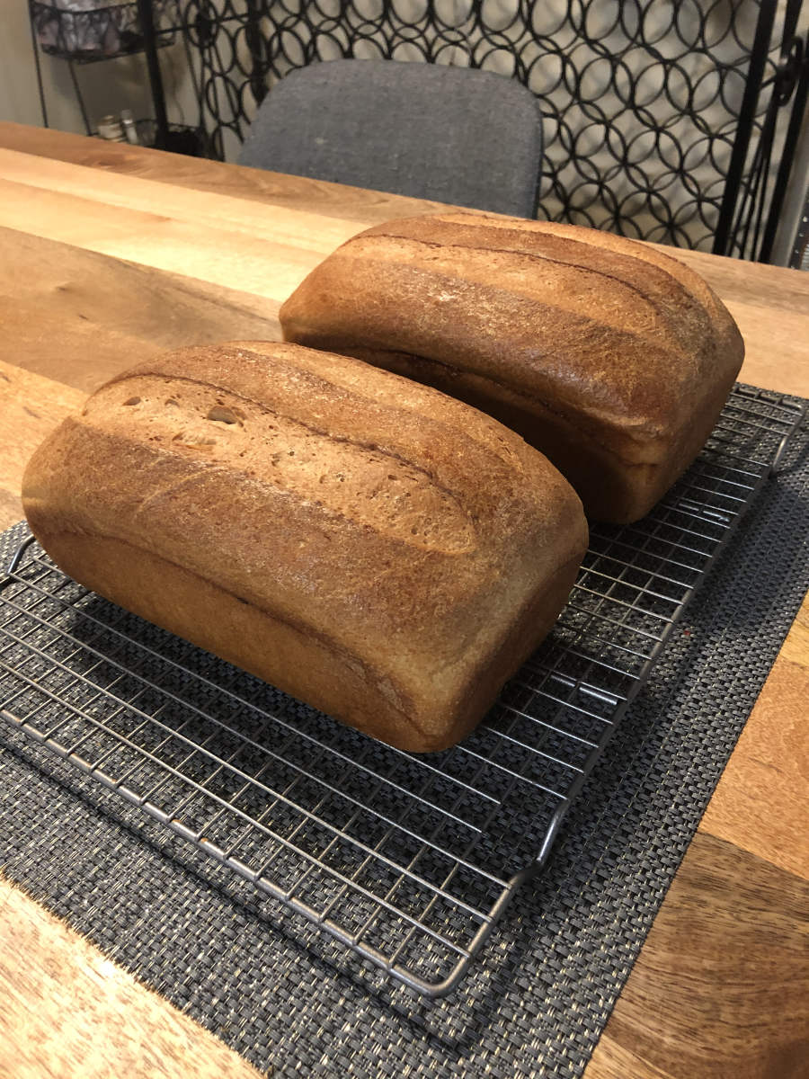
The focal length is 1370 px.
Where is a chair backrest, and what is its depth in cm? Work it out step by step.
Location: (405, 133)
Edges: (257, 115), (541, 147)
Size in pixels = sqrt((541 - 257)**2 + (147 - 115)**2) = 286 px
True size ~ 43.0 cm
Distance = focal length * true size / size in pixels = 1370 * 43.0 / 286 = 206.0 cm
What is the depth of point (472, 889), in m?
0.921
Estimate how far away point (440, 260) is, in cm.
124.9
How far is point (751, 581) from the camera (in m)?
1.152
